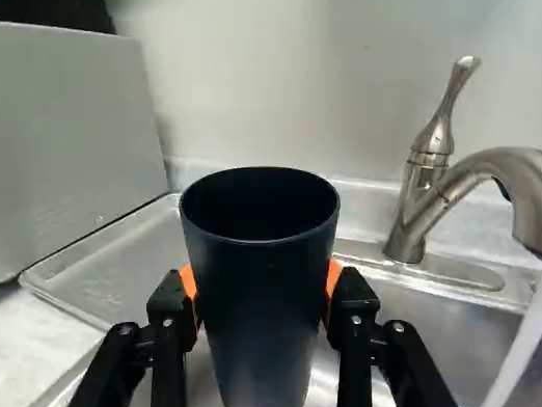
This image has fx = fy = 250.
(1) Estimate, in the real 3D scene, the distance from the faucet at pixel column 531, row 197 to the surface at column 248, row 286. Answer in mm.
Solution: 180 millimetres.
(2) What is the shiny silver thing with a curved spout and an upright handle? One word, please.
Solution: Faucet
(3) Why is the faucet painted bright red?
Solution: It's silver metal, not red
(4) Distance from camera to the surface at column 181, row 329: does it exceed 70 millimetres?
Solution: Yes.
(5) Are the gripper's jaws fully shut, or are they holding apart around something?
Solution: Open, around a cup
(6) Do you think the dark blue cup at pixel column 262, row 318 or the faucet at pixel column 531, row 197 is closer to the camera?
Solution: The dark blue cup.
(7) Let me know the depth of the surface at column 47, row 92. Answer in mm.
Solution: 314 millimetres.
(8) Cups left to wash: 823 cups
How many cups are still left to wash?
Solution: 823 cups
